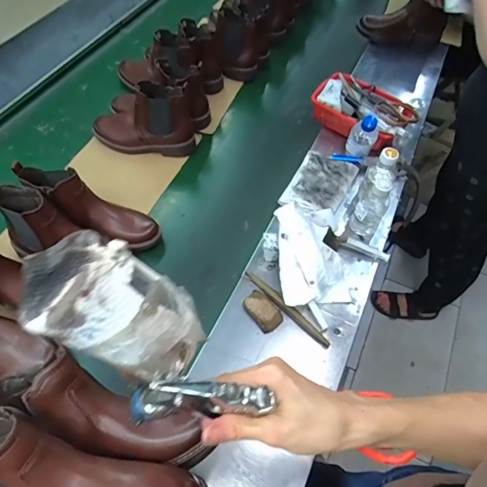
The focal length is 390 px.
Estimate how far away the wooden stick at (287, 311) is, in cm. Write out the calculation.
Edge pixels: (246, 272), (329, 346)
True size ≈ 19.9 cm
Apparent size = √((329 - 246)² + (346 - 272)²) = 111 px
Depth = focal length · true size / apparent size = 390 · 19.9 / 111 = 69.9 cm
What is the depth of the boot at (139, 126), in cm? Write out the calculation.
Edge pixels: (93, 126), (194, 126)
True size ≈ 23.5 cm
Apparent size = 194 - 93 = 101 px
Depth = focal length · true size / apparent size = 390 · 23.5 / 101 = 90.7 cm
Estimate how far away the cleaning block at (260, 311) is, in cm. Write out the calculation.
Edge pixels: (249, 294), (277, 327)
True size ≈ 7.6 cm
Apparent size = √((277 - 249)² + (327 - 294)²) = 43 px
Depth = focal length · true size / apparent size = 390 · 7.6 / 43 = 68.9 cm
